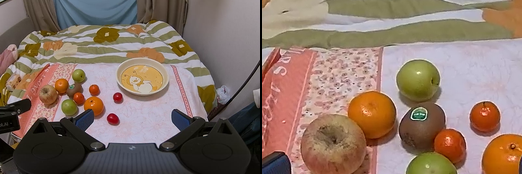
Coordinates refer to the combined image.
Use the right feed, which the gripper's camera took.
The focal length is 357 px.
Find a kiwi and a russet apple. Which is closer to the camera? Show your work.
Kiwi: pixel (422, 125), depth ≈ 40.2 cm
Russet apple: pixel (333, 146), depth ≈ 36.6 cm
Compare the depths: 36.6 < 40.2
Closer: russet apple
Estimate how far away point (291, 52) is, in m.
0.587
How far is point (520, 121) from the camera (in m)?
0.437
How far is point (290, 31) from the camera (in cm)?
96.9
